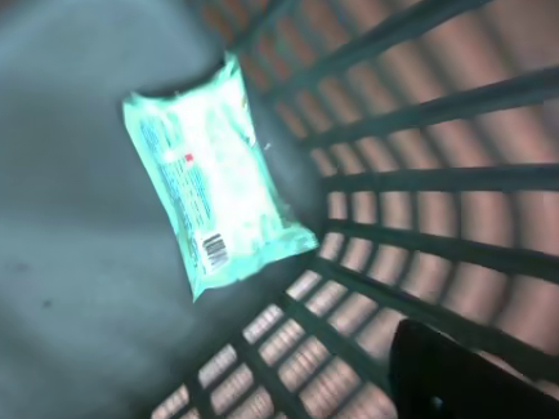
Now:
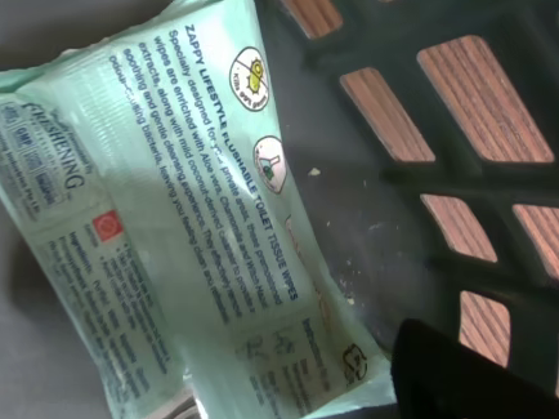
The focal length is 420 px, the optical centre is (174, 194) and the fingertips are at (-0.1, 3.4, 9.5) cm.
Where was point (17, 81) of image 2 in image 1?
[158, 101]
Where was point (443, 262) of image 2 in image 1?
[321, 182]
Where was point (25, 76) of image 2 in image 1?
[161, 99]
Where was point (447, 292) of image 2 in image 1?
[323, 196]
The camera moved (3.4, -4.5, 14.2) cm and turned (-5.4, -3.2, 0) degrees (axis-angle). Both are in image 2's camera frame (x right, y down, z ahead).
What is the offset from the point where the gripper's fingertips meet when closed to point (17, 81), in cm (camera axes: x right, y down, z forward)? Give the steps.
In image 1: (158, 101)
Lens distortion: small
Corrected for the turn = (158, 101) rotated by (5.4, 3.2, 0) degrees = (181, 59)
Disparity in x = 181 - 17 = 164 px
Pixels from centre = 181 - 174 = 7 px
Depth = (focal length * move right - pixels from centre * move ahead) / disparity = (420 * 3.4 - 7 * 14.2) / 164 = (1428 - 99.4) / 164 = 1328.6 / 164 = 8.1 cm
Right of the camera = (x - centre x) * depth / focal length = (17 - 174) * 8.1 / 420 = -3.0 cm
Down from the camera = (y - centre y) * depth / focal length = (81 - 194) * 8.1 / 420 = -2.2 cm
Offset = (right, down, depth) - fingertips = (-3.0, -2.2, 8.1) - (-0.1, 3.4, 9.5) = (-2.9, -5.6, -1.4) cm
Would closing now pinch that exact spot? no
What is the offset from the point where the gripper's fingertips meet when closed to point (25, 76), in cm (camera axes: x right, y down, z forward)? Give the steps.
In image 1: (161, 99)
Lens distortion: small
Corrected for the turn = (161, 99) rotated by (5.4, 3.2, 0) degrees = (184, 56)
Disparity in x = 184 - 25 = 159 px
Pixels from centre = 184 - 174 = 10 px
Depth = (focal length * move right - pixels from centre * move ahead) / disparity = (420 * 3.4 - 10 * 14.2) / 159 = (1428 - 142) / 159 = 1286 / 159 = 8.1 cm
Right of the camera = (x - centre x) * depth / focal length = (25 - 174) * 8.1 / 420 = -2.9 cm
Down from the camera = (y - centre y) * depth / focal length = (76 - 194) * 8.1 / 420 = -2.3 cm
Offset = (right, down, depth) - fingertips = (-2.9, -2.3, 8.1) - (-0.1, 3.4, 9.5) = (-2.8, -5.7, -1.4) cm
Would closing now pinch that exact spot? no
